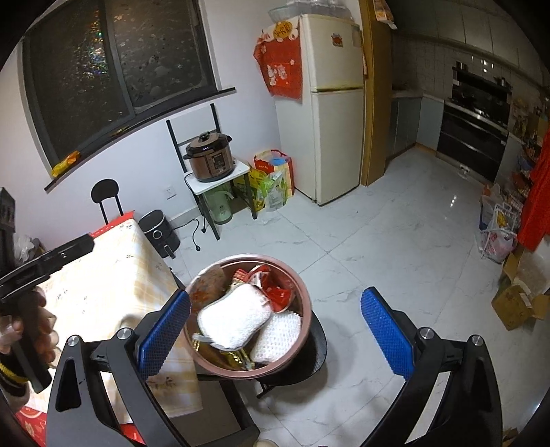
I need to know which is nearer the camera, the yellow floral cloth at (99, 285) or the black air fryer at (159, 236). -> the yellow floral cloth
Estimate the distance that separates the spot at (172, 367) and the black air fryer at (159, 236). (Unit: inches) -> about 47.5 in
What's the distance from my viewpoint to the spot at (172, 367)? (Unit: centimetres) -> about 30.3 cm
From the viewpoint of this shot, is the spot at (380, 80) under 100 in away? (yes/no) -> yes
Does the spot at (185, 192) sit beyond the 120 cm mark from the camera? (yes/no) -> yes
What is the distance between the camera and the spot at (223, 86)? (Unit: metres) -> about 1.236 m
